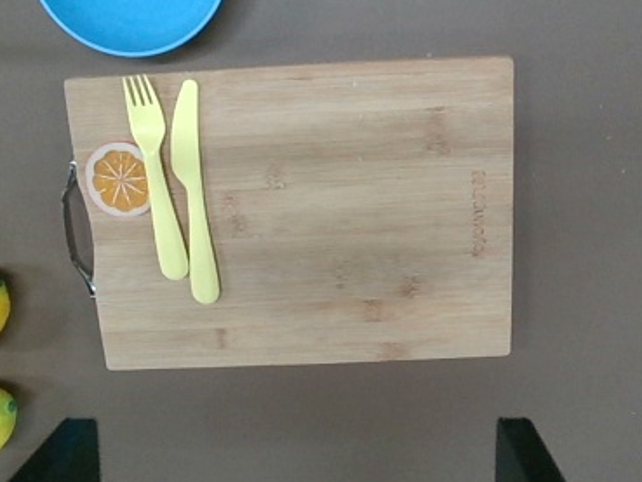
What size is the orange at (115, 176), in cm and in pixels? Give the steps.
True size ≈ 5.7 cm
Endpoints: (110, 143), (123, 217)
Apparent size = √((123 - 110)² + (217 - 143)²) = 75 px
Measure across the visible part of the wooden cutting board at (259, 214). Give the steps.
True size ≈ 32.4 cm
Endpoints: (90, 221), (512, 206)
Apparent size = √((512 - 90)² + (221 - 206)²) = 422 px
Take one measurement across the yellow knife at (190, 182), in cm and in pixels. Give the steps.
True size ≈ 16.5 cm
Endpoints: (180, 91), (204, 302)
Apparent size = √((204 - 180)² + (302 - 91)²) = 212 px
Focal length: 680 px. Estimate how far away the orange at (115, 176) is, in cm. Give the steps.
Depth = focal length × true size / apparent size = 680 × 5.7 / 75 = 51.7 cm
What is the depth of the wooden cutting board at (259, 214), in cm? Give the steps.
Depth = focal length × true size / apparent size = 680 × 32.4 / 422 = 52.2 cm
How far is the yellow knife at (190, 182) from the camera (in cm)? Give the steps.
Depth = focal length × true size / apparent size = 680 × 16.5 / 212 = 52.9 cm
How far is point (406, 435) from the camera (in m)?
0.573
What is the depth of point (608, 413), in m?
0.565
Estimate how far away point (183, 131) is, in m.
0.499
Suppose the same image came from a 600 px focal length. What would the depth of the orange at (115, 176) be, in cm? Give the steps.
Depth = focal length × true size / apparent size = 600 × 5.7 / 75 = 45.6 cm
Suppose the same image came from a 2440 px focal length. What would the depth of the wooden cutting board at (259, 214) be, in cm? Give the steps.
Depth = focal length × true size / apparent size = 2440 × 32.4 / 422 = 187.3 cm
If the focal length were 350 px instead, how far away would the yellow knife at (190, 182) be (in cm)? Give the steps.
Depth = focal length × true size / apparent size = 350 × 16.5 / 212 = 27.2 cm
